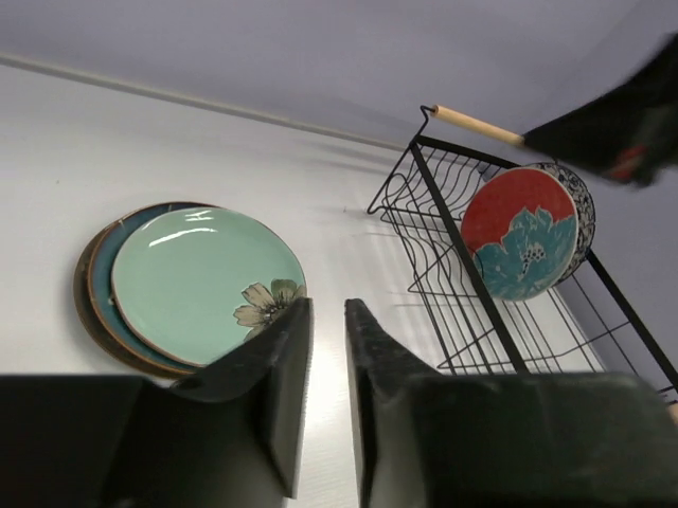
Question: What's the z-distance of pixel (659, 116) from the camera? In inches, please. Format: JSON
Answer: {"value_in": 10.6}

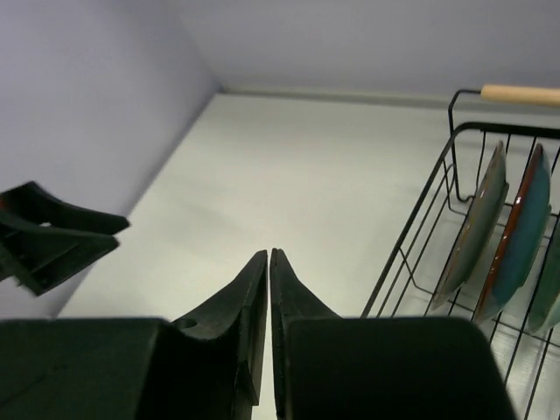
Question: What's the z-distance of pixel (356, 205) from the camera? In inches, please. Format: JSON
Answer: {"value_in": 23.9}

